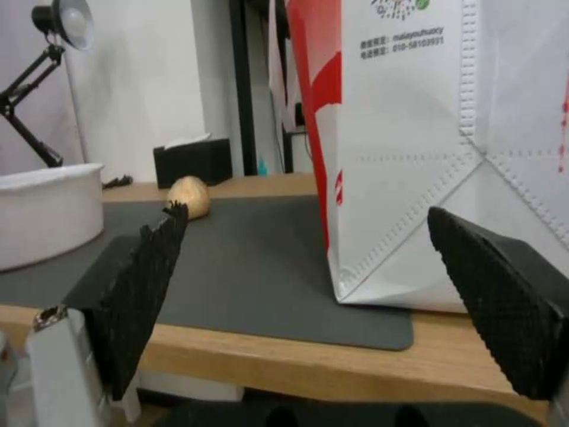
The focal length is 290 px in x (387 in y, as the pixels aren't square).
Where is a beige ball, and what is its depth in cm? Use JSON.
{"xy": [188, 190], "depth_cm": 53.1}
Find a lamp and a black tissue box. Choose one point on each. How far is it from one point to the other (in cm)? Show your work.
Lamp: at (68, 18), depth: about 80.3 cm
Black tissue box: at (206, 159), depth: about 82.2 cm
Offset in the image plane: about 48.8 cm
Depth offset = 82.2 - 80.3 = 1.9 cm
Straight-line distance = sqrt(offset in the image plane^2 + depth offset^2) = sqrt(48.8^2 + 1.9^2) = 48.8 cm
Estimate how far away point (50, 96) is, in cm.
102.6
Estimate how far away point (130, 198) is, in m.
0.783
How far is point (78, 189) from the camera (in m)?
0.448
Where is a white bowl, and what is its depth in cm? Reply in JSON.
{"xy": [50, 206], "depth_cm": 41.5}
